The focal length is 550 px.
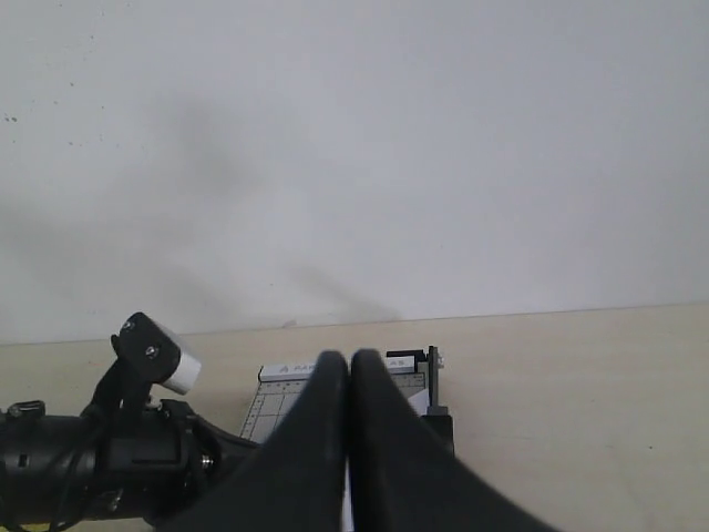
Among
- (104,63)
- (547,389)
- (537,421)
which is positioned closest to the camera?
(537,421)

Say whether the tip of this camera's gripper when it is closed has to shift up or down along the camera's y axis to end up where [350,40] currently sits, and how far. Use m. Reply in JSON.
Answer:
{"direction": "up", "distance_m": 0.236}

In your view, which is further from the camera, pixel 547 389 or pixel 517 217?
pixel 517 217

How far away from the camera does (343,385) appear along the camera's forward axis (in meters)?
0.099

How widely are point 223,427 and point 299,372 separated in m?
0.100

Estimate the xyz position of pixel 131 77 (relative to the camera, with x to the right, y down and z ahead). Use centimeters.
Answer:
(-24.4, -17.8, 62.0)

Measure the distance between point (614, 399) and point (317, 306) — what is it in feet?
1.175

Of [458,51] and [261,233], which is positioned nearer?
[458,51]

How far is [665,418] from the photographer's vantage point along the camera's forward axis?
49.8 centimetres

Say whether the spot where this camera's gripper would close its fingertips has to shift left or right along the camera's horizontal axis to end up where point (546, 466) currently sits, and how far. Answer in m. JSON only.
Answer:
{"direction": "right", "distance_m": 0.168}

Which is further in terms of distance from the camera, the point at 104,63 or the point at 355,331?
the point at 355,331

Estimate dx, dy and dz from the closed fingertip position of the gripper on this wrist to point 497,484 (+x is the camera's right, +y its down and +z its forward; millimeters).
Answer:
(124, 174, 340)

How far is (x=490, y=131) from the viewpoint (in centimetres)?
59.1

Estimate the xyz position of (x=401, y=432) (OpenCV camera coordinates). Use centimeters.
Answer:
(0.8, 3.0, 8.4)

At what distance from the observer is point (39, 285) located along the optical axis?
0.768 meters

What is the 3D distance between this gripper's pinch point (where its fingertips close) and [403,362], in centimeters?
44.9

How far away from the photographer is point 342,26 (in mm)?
564

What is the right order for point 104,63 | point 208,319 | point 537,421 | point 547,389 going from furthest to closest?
point 208,319
point 104,63
point 547,389
point 537,421

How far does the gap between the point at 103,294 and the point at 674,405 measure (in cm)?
69.0

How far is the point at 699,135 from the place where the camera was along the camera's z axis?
0.564m

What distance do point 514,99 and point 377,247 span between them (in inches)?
9.08

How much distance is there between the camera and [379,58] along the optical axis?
0.572 meters

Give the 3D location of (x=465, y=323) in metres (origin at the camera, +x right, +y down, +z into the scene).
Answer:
(0.146, 0.109, 0.686)

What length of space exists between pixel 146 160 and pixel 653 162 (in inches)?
22.42

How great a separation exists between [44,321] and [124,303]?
0.446ft

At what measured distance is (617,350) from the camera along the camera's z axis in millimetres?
594

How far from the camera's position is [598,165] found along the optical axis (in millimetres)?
591
